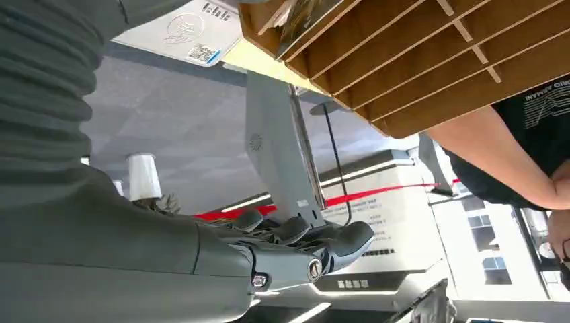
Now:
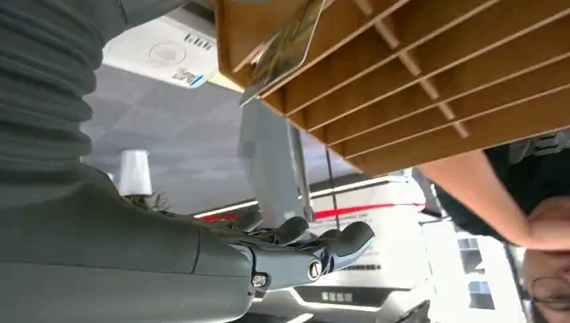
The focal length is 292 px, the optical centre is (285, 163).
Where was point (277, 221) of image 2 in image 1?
[291, 210]
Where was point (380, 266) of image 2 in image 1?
[393, 250]
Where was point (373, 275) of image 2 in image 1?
[387, 259]
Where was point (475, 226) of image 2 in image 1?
[496, 194]
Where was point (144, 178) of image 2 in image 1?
[152, 181]
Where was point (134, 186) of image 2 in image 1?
[144, 189]
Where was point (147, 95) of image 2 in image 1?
[149, 97]
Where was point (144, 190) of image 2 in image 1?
[154, 193]
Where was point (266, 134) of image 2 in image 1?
[272, 125]
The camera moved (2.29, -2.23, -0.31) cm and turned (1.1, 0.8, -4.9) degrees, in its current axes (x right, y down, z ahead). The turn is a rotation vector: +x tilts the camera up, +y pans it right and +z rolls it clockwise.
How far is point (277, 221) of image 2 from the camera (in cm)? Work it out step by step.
In image 1: (291, 210)
Lens distortion: small
With the camera's turn undone = (291, 210) rotated by (-1.1, -0.8, 4.9) degrees = (283, 216)
Disparity in x = 283 - 277 = 6 px, too small to triangulate
Depth by eye: about 131.9 cm
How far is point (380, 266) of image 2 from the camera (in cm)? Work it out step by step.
In image 1: (393, 250)
Lens distortion: small
With the camera's turn undone = (393, 250) rotated by (-1.1, -0.8, 4.9) degrees = (381, 264)
Disparity in y = 264 - 266 = -2 px, too small to triangulate
Depth by eye: about 465.0 cm
